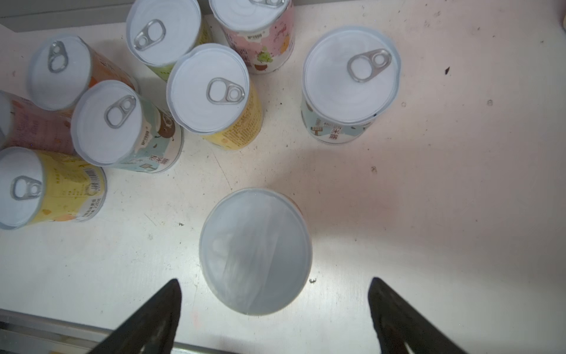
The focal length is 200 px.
What is the remaining forward travel for the fingers to reach the orange-labelled can at pixel (256, 251)? 31 mm
Work out how far left or right the orange-labelled can at pixel (256, 251) is from the claw. 9 mm to the left
